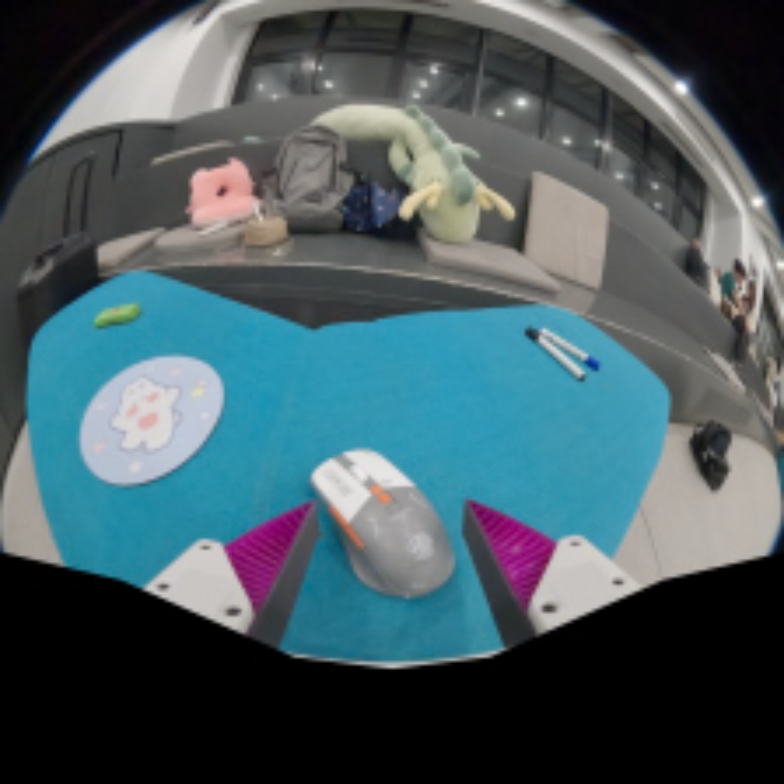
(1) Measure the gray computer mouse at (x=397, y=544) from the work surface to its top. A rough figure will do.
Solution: about 4 cm
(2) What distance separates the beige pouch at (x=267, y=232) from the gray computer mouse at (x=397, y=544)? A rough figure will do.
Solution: about 92 cm
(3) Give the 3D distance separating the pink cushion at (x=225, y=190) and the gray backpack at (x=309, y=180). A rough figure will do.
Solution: about 38 cm
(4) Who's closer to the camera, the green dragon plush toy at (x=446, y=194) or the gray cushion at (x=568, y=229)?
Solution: the green dragon plush toy
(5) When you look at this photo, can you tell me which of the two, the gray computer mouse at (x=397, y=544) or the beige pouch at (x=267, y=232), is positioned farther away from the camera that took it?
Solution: the beige pouch
